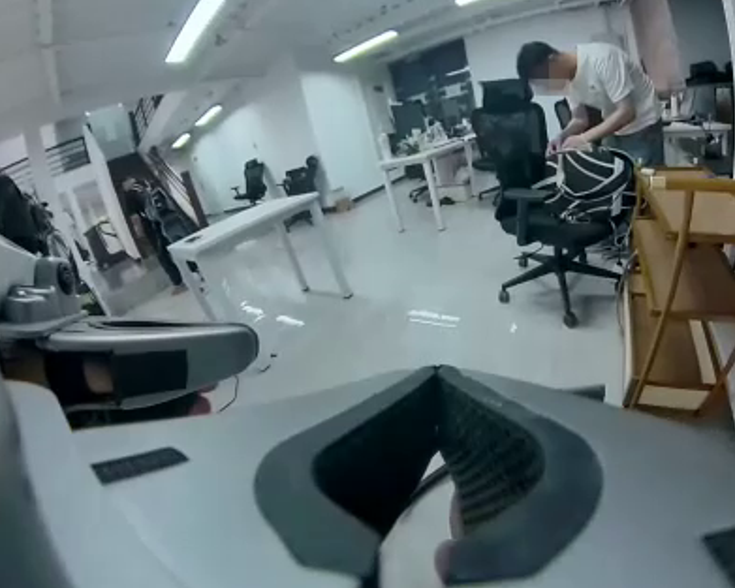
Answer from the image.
Question: distance camera the spot at (437, 27)
Answer: ~307.1 centimetres

Question: Is it the case that the spot at (489, 121) is closer to the camera than the spot at (175, 194)? Reply YES or NO.
Answer: YES

Question: How far does the camera sit from the spot at (613, 324)?
Answer: ~97.2 centimetres

Question: Depth reading at the spot at (617, 87)?
Answer: ~71.6 centimetres

Question: So how far away from us is the spot at (516, 371) in this picture?
Answer: ~104.8 centimetres

Question: Does the spot at (220, 339) sit beyond the 8 centimetres mark from the camera? Reply YES or NO.
Answer: YES

Question: Give an estimate of the distance between the spot at (617, 87) and the spot at (489, 121).
Answer: ~64.6 centimetres

